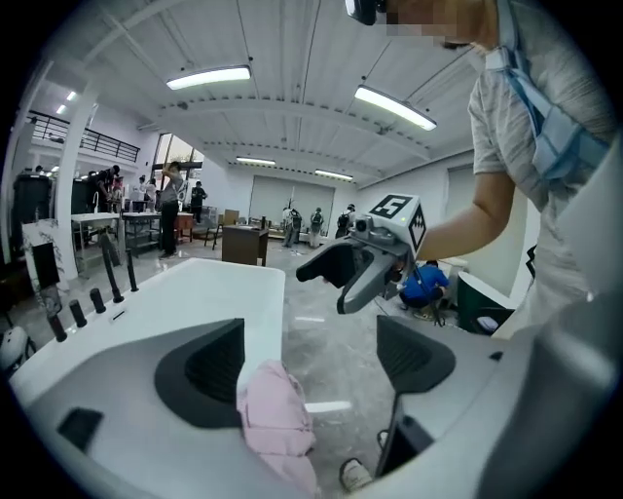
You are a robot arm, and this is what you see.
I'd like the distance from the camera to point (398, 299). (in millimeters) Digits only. 2106
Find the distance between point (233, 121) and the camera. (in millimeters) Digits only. 2405
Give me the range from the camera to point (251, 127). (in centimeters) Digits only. 270
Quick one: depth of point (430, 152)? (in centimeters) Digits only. 236
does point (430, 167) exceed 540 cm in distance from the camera nope
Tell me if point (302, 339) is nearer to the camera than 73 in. yep
